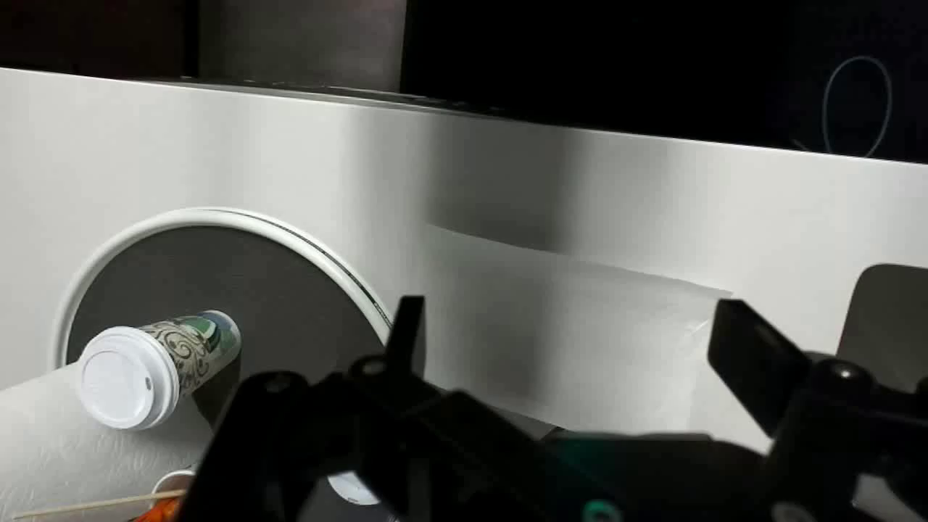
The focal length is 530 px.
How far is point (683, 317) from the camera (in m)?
0.465
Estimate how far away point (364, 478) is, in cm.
11.5
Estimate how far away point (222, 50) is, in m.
1.570
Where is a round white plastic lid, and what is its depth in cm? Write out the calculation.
Location: (127, 378)
Edge pixels: (127, 327), (127, 428)
Size in the image = 428 - 327 = 101 px
Real size ≈ 8.5 cm
Distance = focal length × real size / size in the image = 530 × 8.5 / 101 = 44.6 cm
